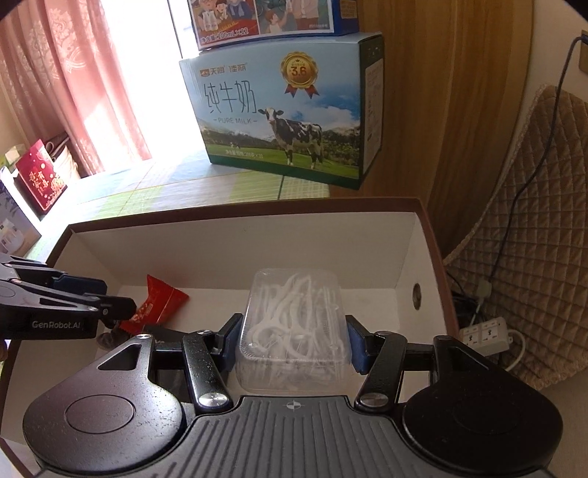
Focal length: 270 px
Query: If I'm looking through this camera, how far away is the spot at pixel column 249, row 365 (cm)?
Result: 11.1 cm
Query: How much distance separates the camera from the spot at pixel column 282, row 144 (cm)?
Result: 36.4 cm
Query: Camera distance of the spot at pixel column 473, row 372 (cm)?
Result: 6.0 cm
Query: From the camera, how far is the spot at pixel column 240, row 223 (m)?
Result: 0.207 m
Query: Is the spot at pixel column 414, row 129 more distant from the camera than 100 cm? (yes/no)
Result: no
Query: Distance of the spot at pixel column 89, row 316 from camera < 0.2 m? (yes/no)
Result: yes
